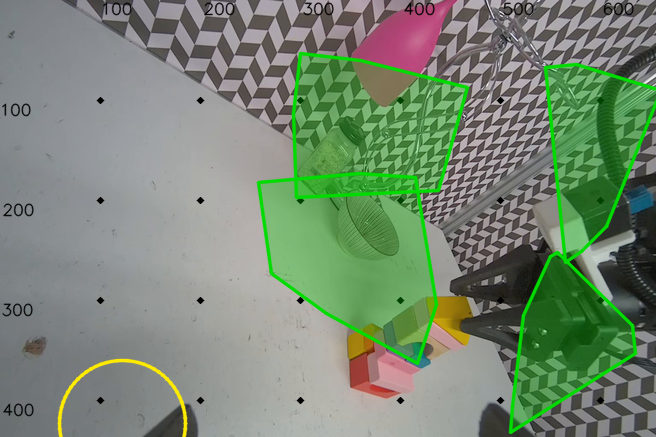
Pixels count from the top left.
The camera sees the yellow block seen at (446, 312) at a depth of 29.4cm.
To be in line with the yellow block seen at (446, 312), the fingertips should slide 11.7cm right.
